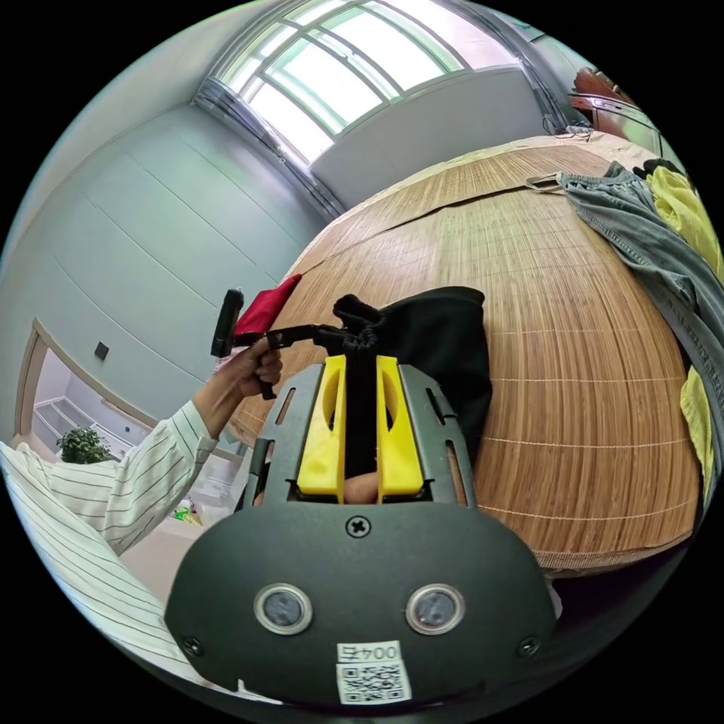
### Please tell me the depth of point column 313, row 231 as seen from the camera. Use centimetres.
212.4 cm

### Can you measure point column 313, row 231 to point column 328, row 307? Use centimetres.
215.8 cm

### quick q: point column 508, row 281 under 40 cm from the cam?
yep

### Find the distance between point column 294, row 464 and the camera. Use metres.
0.064 m

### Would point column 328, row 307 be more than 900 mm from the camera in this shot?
nope

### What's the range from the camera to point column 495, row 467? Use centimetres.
16.8 cm

